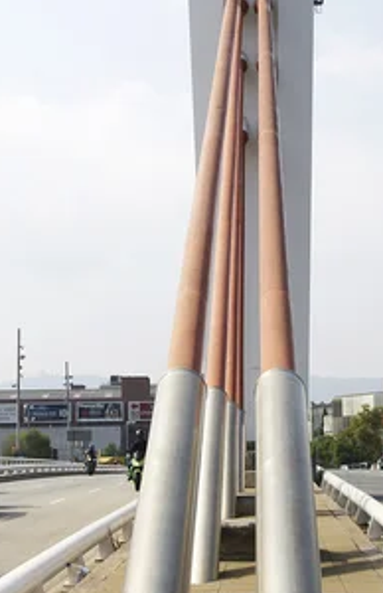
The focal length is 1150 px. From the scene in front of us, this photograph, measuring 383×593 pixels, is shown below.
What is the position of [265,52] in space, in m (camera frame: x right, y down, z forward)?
(0.93, -3.07, 14.34)

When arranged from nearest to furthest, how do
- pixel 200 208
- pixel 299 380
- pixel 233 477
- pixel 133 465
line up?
pixel 299 380
pixel 200 208
pixel 233 477
pixel 133 465

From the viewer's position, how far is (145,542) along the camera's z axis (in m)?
6.37

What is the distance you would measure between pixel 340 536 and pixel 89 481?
26.9 meters

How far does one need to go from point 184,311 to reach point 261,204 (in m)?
1.89

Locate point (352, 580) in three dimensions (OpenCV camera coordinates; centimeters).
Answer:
(154, 271, 1104)

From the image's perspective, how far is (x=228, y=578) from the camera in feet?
34.8

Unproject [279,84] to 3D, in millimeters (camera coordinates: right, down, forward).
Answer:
(2042, -4934, 26497)

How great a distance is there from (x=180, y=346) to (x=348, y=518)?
1143 centimetres

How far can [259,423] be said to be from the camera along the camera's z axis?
23.7ft

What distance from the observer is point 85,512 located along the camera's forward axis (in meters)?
23.1

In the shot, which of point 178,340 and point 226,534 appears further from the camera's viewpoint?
point 226,534

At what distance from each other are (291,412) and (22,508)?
18.8 meters

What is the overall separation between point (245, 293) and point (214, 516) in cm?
1732

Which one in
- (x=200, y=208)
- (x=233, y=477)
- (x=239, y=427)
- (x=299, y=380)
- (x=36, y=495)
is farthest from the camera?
(x=36, y=495)

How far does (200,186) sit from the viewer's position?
970cm

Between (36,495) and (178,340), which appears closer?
(178,340)

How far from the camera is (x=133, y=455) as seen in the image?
80.0 feet

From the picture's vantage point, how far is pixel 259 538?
21.5 feet

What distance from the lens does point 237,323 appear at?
2156cm

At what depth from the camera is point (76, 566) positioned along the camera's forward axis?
12.4m

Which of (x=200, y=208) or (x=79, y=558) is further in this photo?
(x=79, y=558)

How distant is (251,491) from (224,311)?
7078mm
